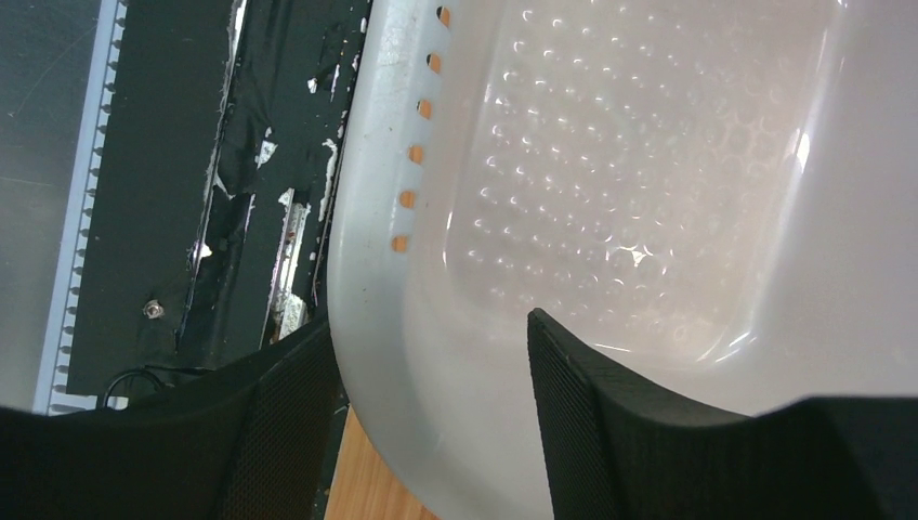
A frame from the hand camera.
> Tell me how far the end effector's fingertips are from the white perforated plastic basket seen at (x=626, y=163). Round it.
Roughly 19 cm
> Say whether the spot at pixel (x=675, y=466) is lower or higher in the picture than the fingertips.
Lower
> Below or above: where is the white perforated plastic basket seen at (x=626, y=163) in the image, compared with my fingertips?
Above
